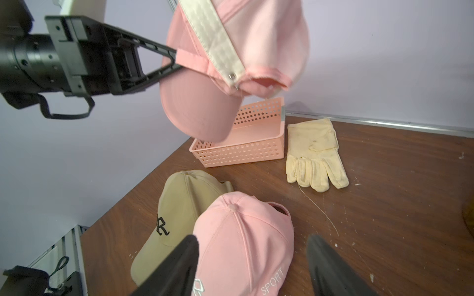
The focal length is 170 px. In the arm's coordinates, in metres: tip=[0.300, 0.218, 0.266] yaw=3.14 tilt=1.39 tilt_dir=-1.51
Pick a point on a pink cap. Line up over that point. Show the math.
Pink cap: pixel (241, 43)
Spot straight below the gripper: below the picture
Error right in the picture ≈ 0.017 m
Error up in the picture ≈ 0.169 m
Picture right, in the arm's axes = (cos(yaw), sin(yaw)) = (cos(3.14), sin(3.14)) = (-1.000, 0.002)
Picture up, in the arm's axes = (-sin(yaw), cos(yaw)) = (-0.002, -1.000)
Move = error right × picture right + error up × picture up = 0.017 × (-1.000, 0.002) + 0.169 × (-0.002, -1.000) = (-0.017, -0.169) m
Target = tip + move = (0.300, 0.218) + (-0.017, -0.169) = (0.283, 0.049) m
Distance to move = √((-0.017)² + (-0.169)²) = 0.170 m
Lined up before moving (within 0.02 m)? 0.170 ≥ 0.02, so no
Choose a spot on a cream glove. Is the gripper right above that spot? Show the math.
Cream glove: pixel (313, 160)
Spot straight below the gripper: below the picture
Error right in the picture ≈ 0.108 m
Error up in the picture ≈ 0.278 m
Picture right, in the arm's axes = (cos(yaw), sin(yaw)) = (cos(3.14), sin(3.14)) = (-1.000, 0.002)
Picture up, in the arm's axes = (-sin(yaw), cos(yaw)) = (-0.002, -1.000)
Move = error right × picture right + error up × picture up = 0.108 × (-1.000, 0.002) + 0.278 × (-0.002, -1.000) = (-0.109, -0.278) m
Target = tip + move = (0.300, 0.218) + (-0.109, -0.278) = (0.191, -0.060) m
Distance to move = √((-0.109)² + (-0.278)²) = 0.299 m
Lined up (within 0.02 m)? 0.299 ≥ 0.02, so no
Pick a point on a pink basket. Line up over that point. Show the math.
Pink basket: pixel (254, 142)
Spot straight below the gripper: below the picture
Error right in the picture ≈ -0.029 m
Error up in the picture ≈ 0.320 m
Picture right, in the arm's axes = (cos(yaw), sin(yaw)) = (cos(3.14), sin(3.14)) = (-1.000, 0.002)
Picture up, in the arm's axes = (-sin(yaw), cos(yaw)) = (-0.002, -1.000)
Move = error right × picture right + error up × picture up = -0.029 × (-1.000, 0.002) + 0.320 × (-0.002, -1.000) = (0.028, -0.320) m
Target = tip + move = (0.300, 0.218) + (0.028, -0.320) = (0.328, -0.102) m
Distance to move = √(0.028² + (-0.320)²) = 0.321 m
Lined up before moving (within 0.02 m)? 0.321 ≥ 0.02, so no
